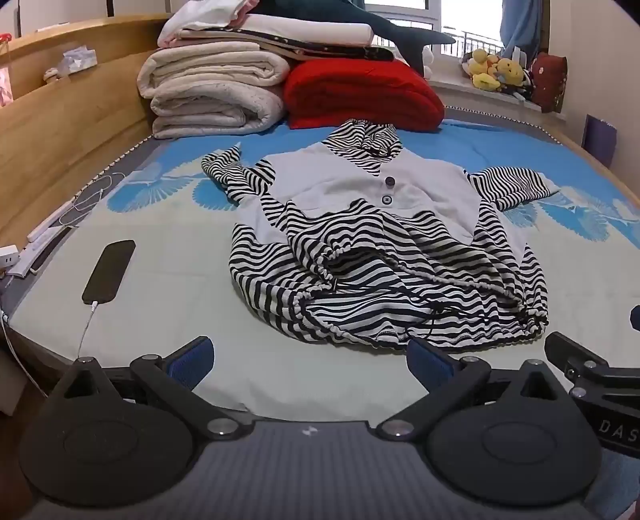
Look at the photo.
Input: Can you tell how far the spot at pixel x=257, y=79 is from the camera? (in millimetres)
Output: The spot at pixel x=257, y=79 sits about 951 millimetres away.
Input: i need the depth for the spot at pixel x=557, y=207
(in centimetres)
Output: It's about 62.2 centimetres away.
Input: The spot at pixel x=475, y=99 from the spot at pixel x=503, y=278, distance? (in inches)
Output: It comes to 57.0 inches.
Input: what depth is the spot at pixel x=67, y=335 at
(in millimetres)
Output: Somewhere near 390 millimetres.
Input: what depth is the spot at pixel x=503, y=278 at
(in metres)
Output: 0.413 metres or so.
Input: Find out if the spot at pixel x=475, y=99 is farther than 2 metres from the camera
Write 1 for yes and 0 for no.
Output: 0
